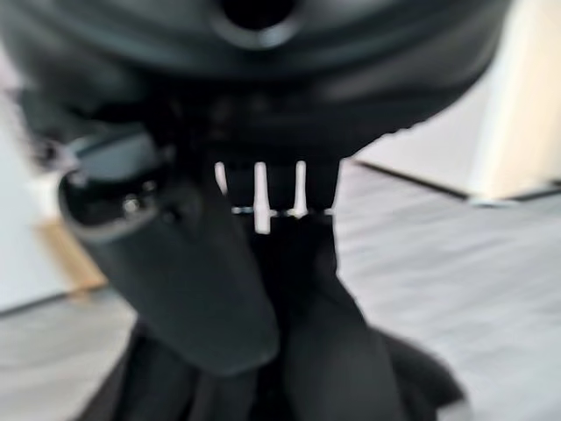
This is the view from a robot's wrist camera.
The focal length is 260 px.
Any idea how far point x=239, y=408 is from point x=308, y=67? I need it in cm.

approx. 9 centimeters

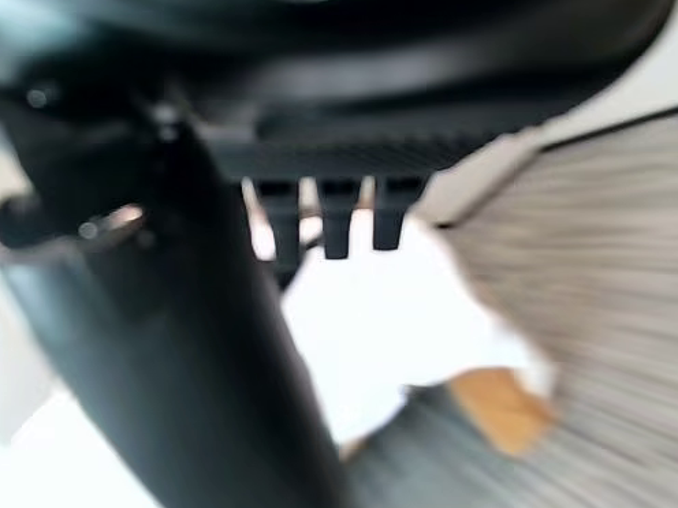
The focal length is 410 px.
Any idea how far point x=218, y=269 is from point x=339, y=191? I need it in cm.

approx. 6 centimeters

